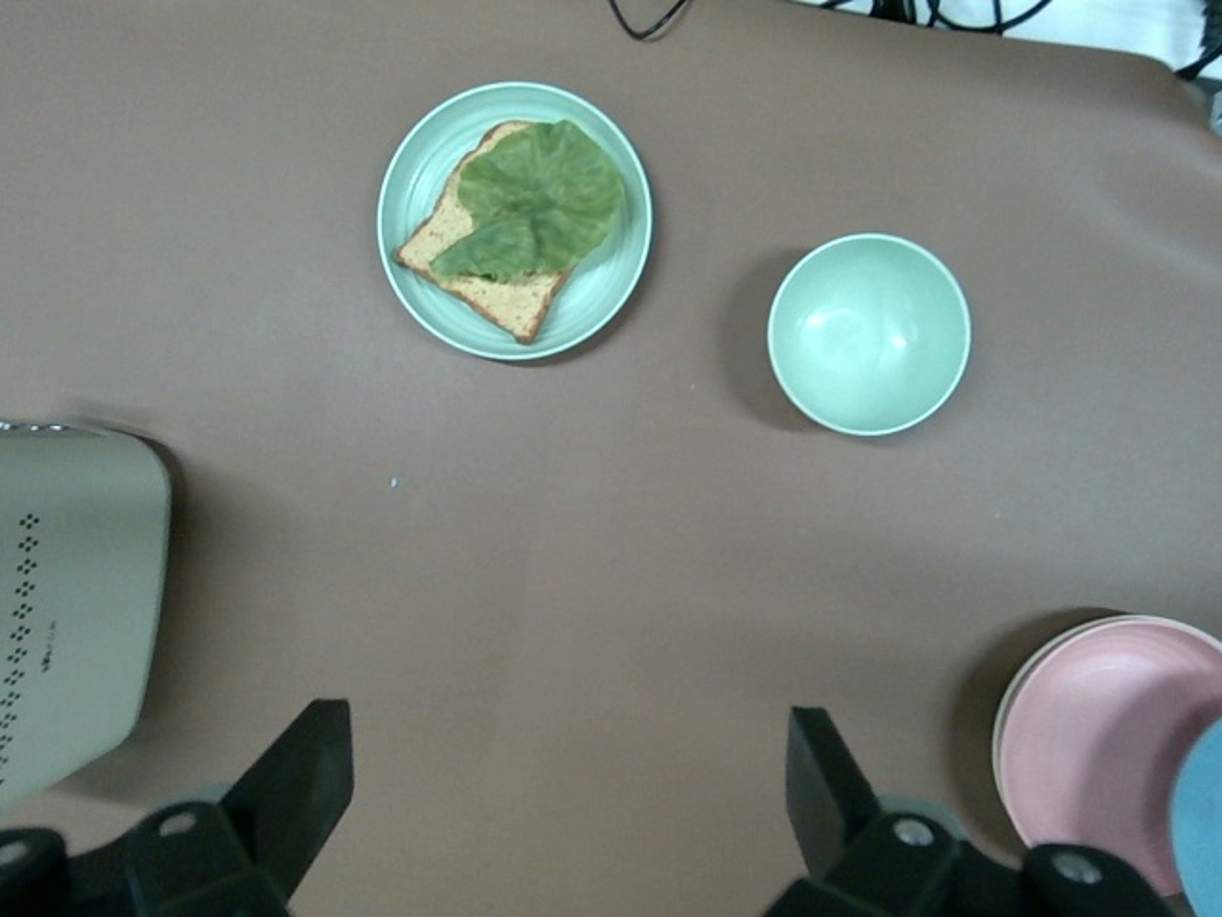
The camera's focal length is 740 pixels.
Quick check: the light blue plate seen at [451, 128] wider than 10 centimetres? Reply YES or NO.
YES
How far does the camera sit from the light blue plate seen at [451, 128] (centimetres)?
54.3
